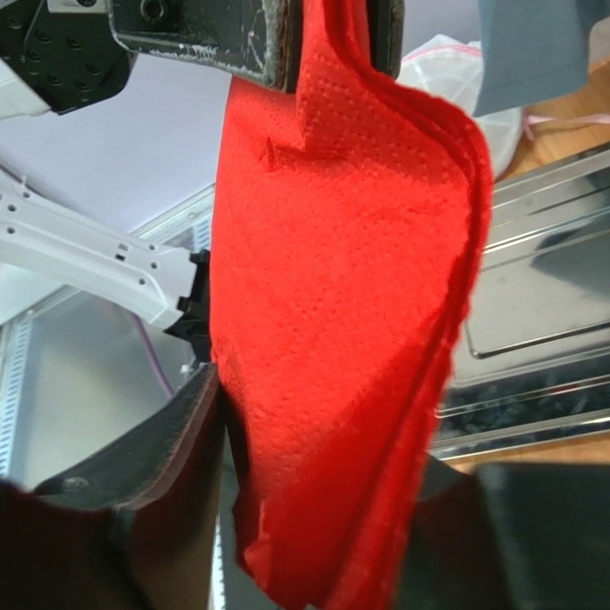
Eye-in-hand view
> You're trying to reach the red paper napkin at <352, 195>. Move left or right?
right
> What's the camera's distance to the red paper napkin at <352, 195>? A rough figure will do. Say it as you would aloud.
three inches
